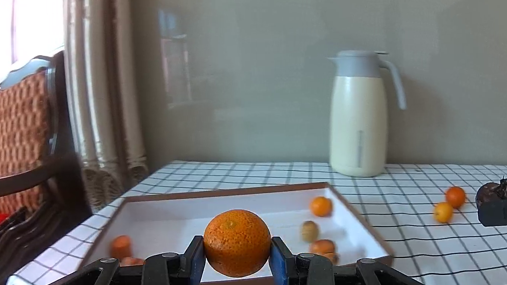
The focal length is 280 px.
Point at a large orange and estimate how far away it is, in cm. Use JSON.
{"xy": [237, 238], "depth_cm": 13.6}
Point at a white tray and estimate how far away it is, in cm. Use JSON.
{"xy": [160, 224], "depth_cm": 43.3}
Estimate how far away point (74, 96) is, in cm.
66.3
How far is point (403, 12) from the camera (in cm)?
53.1
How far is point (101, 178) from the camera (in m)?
0.724
